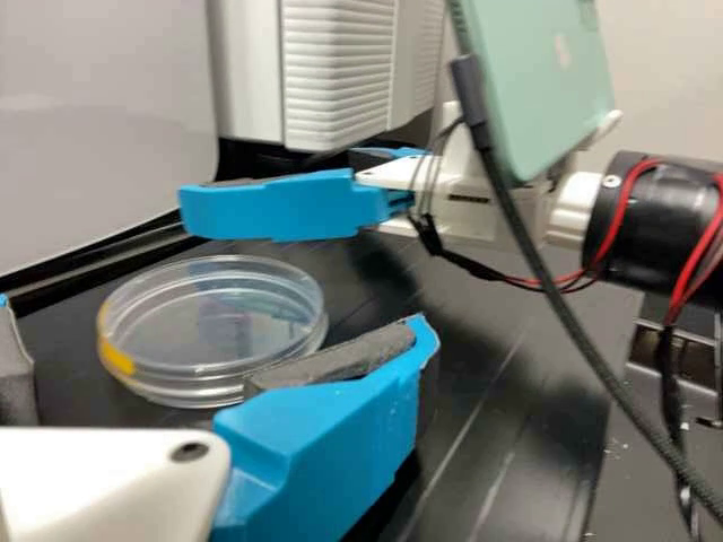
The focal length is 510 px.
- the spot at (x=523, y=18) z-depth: 0.16 m
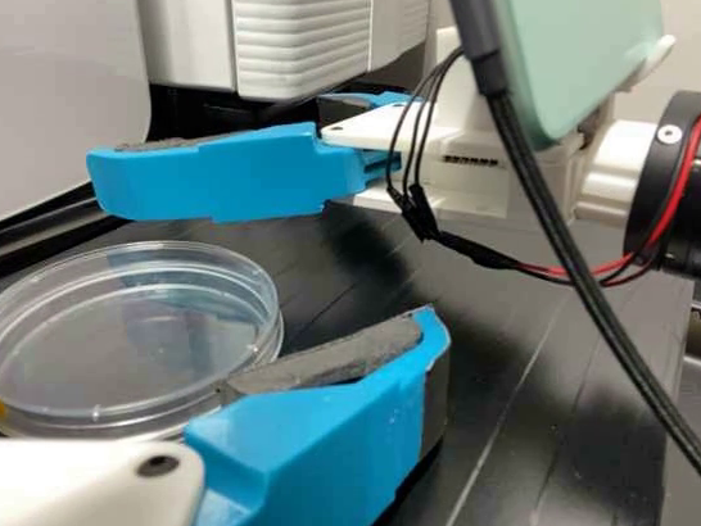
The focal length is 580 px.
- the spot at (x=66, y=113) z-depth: 0.29 m
